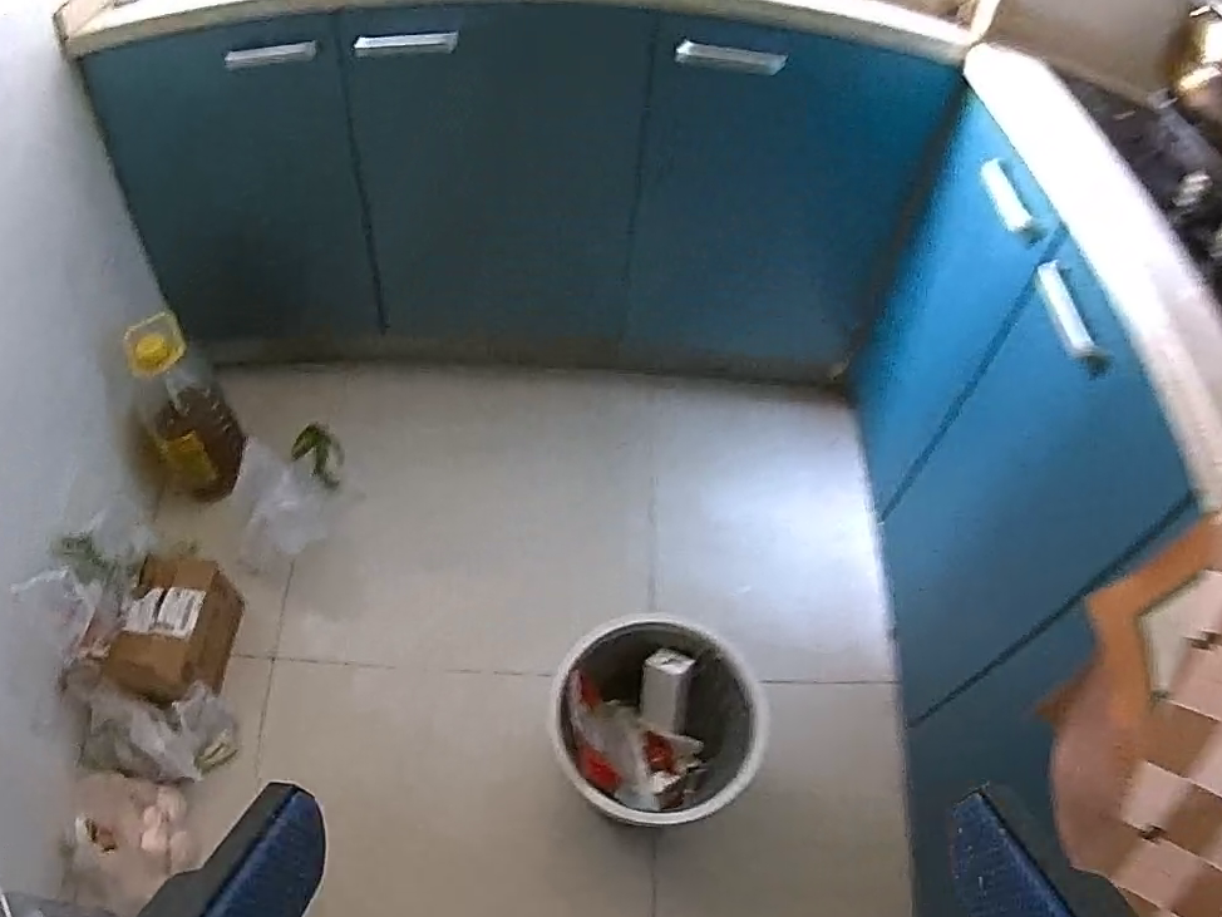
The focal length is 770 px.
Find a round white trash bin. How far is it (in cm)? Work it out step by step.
Location: (728, 794)
Endpoints: (556, 749), (760, 693)
Size in the image = √((760 − 556)² + (749 − 693)²) = 212 px
True size ≈ 23.9 cm
Depth = focal length × true size / size in the image = 770 × 23.9 / 212 = 86.8 cm
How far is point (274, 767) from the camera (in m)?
0.998
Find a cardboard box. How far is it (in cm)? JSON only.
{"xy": [176, 625], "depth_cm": 94.0}
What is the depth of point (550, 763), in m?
1.046
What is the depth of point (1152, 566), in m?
0.500
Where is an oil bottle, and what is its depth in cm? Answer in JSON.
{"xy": [188, 430], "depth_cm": 104.5}
